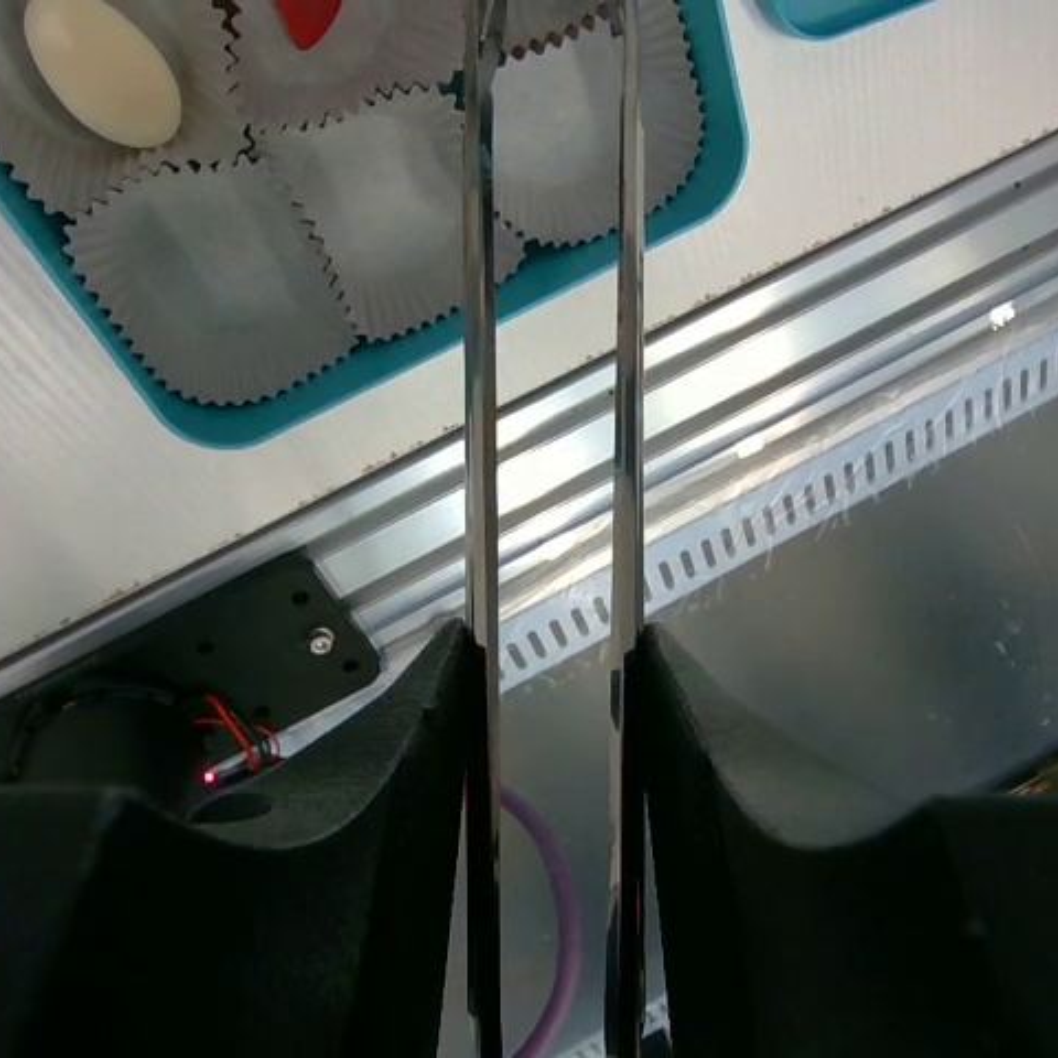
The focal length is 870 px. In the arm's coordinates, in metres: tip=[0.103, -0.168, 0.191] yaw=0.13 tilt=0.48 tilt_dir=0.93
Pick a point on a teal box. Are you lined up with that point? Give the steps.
Teal box: pixel (549, 274)
Where the gripper would land: (398, 369)
Gap right in the image ≈ 0.050 m
Gap up in the image ≈ 0.024 m
Image right, in the arm's axes = (cos(yaw), sin(yaw)) = (cos(0.13), sin(0.13)) = (0.992, 0.130)
Image up, in the arm's axes = (-sin(yaw), cos(yaw)) = (-0.130, 0.992)
Move = gap right × image right + gap up × image up = 0.050 × (0.992, 0.130) + 0.024 × (-0.130, 0.992) = (0.046, 0.030) m
Goal = tip + move = (0.103, -0.168) + (0.046, 0.030) = (0.149, -0.138) m
Length of the move = √(0.046² + 0.030²) = 0.055 m
Lined up (within 0.02 m)? 0.055 ≥ 0.02, so no
